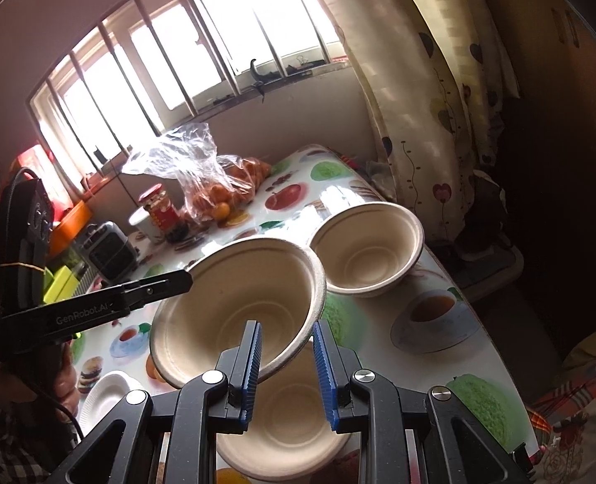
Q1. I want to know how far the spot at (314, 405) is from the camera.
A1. The spot at (314, 405) sits about 7.6 in away.

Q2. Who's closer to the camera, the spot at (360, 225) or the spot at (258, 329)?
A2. The spot at (258, 329) sits closer.

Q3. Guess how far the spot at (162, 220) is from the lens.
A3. Around 20.4 in.

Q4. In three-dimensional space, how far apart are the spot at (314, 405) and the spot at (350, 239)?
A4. Roughly 7.8 in.

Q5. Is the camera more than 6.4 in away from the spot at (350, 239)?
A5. yes

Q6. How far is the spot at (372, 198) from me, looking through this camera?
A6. About 15.9 in.

